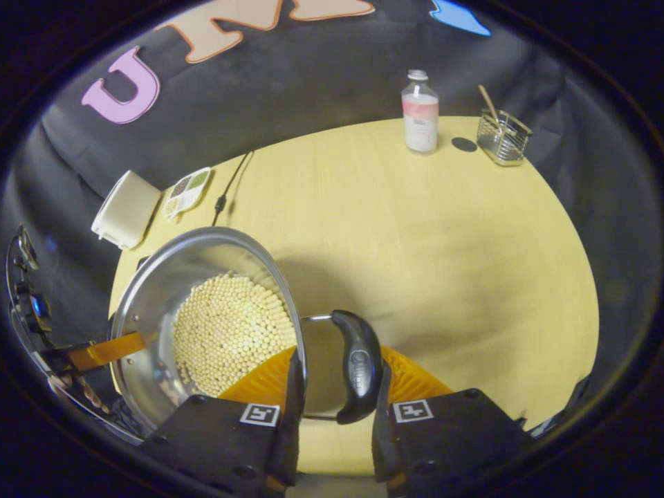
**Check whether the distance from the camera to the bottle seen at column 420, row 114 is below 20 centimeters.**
No

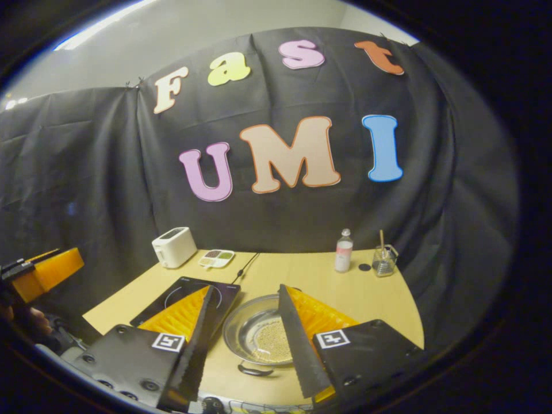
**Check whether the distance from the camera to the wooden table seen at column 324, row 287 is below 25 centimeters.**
No

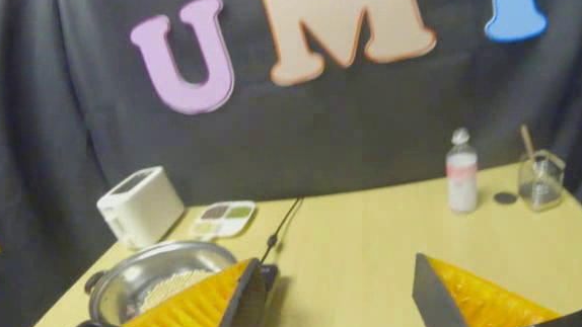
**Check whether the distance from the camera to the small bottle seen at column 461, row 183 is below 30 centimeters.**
No

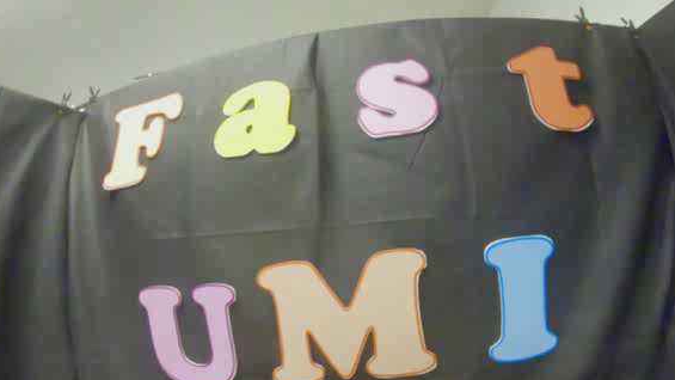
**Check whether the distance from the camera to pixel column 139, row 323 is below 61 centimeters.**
No

